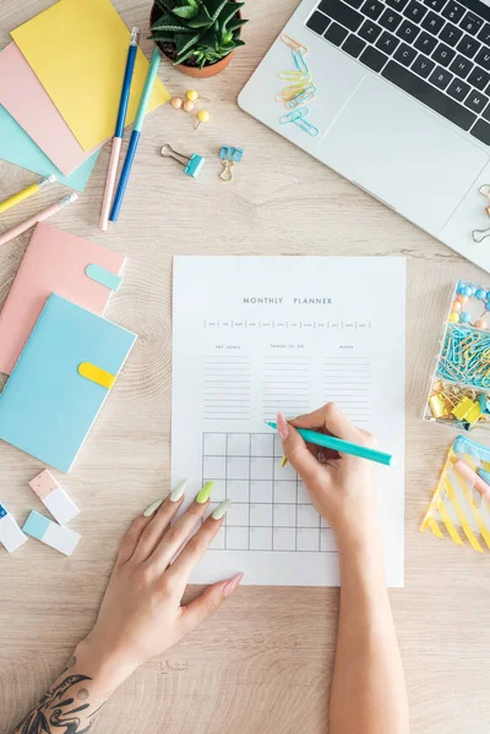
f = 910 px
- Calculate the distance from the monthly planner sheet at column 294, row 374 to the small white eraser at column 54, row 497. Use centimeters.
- 24.2 centimeters
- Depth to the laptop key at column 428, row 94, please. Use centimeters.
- 78.0 centimeters
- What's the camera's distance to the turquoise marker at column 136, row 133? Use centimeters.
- 80.1 centimeters
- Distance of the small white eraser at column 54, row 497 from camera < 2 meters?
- yep
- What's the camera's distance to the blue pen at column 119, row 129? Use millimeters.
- 801 millimeters
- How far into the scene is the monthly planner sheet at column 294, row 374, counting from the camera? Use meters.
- 0.815 meters
